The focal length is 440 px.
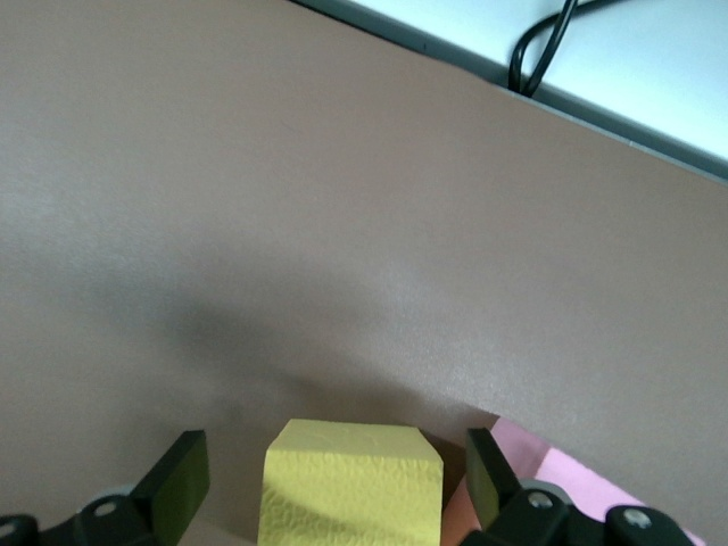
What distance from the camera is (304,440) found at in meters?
0.160

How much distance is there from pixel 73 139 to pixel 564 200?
0.836 ft

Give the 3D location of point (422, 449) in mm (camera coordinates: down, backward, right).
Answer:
(65, -162, 21)

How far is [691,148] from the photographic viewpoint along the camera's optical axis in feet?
0.768

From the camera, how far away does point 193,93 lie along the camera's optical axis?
230 millimetres

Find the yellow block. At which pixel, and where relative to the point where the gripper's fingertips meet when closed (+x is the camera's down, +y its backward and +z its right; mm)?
(350,484), offset (8, 21, 6)

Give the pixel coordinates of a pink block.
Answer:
(546, 466)

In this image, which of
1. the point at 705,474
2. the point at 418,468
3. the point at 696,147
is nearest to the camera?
the point at 418,468

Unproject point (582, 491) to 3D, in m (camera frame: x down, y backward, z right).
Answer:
(0.081, -0.163, 0.081)

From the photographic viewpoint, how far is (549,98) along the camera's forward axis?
0.795ft

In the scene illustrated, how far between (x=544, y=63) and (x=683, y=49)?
0.078 metres

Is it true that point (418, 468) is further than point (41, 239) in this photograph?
No

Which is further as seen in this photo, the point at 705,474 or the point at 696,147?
the point at 696,147

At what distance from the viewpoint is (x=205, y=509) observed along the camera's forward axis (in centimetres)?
19.9

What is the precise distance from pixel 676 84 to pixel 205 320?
27.6 cm

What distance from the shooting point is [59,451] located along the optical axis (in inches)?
7.97

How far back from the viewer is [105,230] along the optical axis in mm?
219

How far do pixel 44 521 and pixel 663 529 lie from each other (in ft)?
0.791

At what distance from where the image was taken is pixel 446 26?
239 millimetres
